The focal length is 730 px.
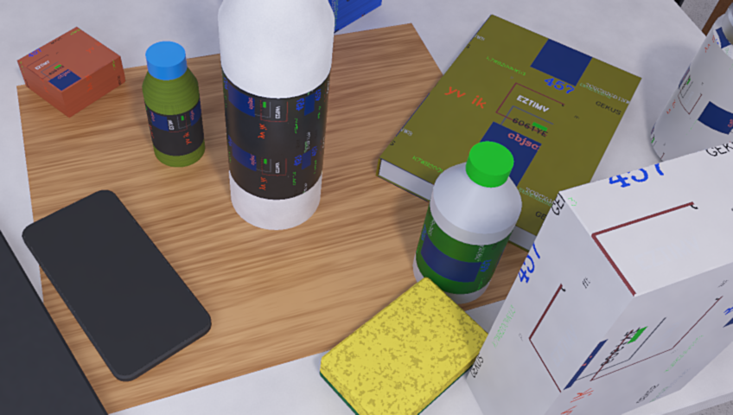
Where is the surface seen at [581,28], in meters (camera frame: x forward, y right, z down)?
(0.809, 0.238, -0.198)

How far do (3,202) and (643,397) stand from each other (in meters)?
0.52

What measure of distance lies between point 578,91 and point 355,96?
0.709 ft

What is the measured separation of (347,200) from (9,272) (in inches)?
10.56

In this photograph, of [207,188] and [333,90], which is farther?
[333,90]

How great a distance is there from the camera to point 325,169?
646 millimetres

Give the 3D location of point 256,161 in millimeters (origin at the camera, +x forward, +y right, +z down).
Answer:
(536, -81, -34)

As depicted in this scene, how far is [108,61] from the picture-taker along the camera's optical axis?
2.147 feet

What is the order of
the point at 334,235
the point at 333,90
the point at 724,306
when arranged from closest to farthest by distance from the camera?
1. the point at 724,306
2. the point at 334,235
3. the point at 333,90

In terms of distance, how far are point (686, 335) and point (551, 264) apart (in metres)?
0.10

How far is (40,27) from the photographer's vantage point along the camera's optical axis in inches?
28.42

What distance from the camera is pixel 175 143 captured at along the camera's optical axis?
60.6 cm

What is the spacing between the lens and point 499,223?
0.50 meters

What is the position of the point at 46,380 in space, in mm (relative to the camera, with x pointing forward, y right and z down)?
(493, -217, 117)

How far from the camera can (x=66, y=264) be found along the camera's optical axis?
0.55 m

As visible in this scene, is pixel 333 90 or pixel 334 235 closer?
pixel 334 235

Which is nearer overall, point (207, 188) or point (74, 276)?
point (74, 276)

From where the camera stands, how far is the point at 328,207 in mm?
620

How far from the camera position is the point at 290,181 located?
0.56 m

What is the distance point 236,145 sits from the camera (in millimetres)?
537

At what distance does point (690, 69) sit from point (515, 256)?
229 millimetres

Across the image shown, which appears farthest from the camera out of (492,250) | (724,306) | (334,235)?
(334,235)

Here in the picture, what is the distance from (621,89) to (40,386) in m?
0.57
